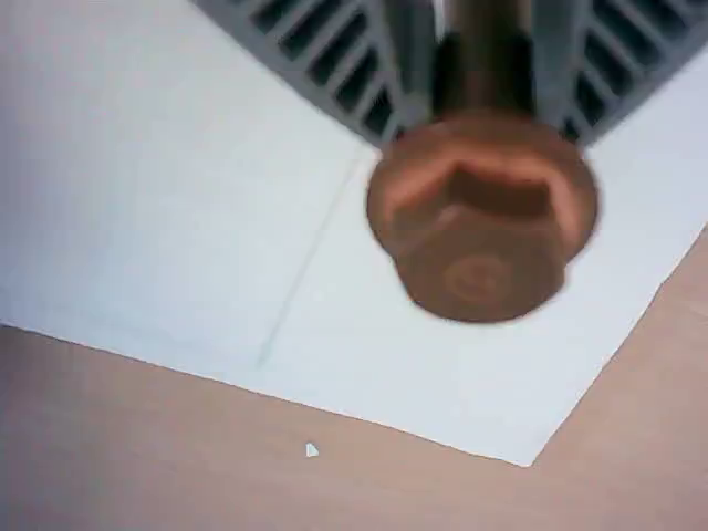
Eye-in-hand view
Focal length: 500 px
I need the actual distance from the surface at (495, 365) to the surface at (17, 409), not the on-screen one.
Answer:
Approximately 30.8cm
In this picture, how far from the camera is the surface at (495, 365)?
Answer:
Approximately 33.3cm
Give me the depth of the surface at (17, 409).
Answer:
Approximately 31.8cm
